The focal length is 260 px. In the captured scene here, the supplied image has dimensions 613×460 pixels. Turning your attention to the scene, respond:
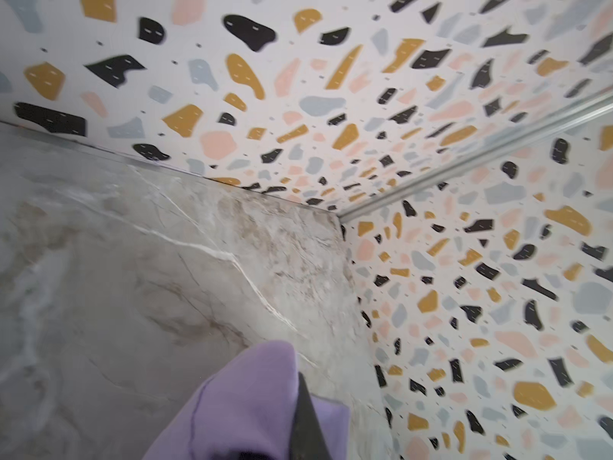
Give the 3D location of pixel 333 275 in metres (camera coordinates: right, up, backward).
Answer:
(0.064, -0.105, -0.639)

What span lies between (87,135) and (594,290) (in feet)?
2.811

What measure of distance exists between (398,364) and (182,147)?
27.71 inches

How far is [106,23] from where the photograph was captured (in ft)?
0.646

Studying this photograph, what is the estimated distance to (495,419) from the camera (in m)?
0.587

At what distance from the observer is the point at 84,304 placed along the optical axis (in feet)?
0.756

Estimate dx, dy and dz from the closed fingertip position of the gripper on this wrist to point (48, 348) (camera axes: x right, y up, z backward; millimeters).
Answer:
(-213, -40, -110)

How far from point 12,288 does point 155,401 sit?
6.32 inches

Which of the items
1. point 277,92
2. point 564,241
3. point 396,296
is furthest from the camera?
point 396,296

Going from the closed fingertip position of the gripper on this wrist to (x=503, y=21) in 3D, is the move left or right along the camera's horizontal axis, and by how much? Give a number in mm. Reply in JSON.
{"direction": "right", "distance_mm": 231}

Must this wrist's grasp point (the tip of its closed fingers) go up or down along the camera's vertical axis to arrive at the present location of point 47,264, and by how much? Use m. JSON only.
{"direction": "up", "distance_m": 0.025}

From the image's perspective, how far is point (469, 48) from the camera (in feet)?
1.137

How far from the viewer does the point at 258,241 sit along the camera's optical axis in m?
0.457

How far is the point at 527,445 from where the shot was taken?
556mm

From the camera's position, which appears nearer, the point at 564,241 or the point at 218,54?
the point at 218,54

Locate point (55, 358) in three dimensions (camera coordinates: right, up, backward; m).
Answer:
(-0.217, -0.103, -0.204)

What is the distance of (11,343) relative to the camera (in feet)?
0.610

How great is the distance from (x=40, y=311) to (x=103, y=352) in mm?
62

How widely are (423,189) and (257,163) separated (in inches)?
17.97

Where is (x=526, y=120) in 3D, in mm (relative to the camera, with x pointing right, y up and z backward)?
(444, 206, -568)

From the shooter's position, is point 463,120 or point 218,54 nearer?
point 218,54

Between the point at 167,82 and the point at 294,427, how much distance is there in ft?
1.007

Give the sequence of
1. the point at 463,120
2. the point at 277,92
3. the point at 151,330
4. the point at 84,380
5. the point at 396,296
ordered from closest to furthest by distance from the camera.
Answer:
1. the point at 84,380
2. the point at 151,330
3. the point at 277,92
4. the point at 463,120
5. the point at 396,296

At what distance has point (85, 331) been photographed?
8.87 inches

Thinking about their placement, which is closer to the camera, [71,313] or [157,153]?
[71,313]

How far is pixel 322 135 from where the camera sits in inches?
16.81

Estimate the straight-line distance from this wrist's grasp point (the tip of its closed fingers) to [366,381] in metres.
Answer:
0.610
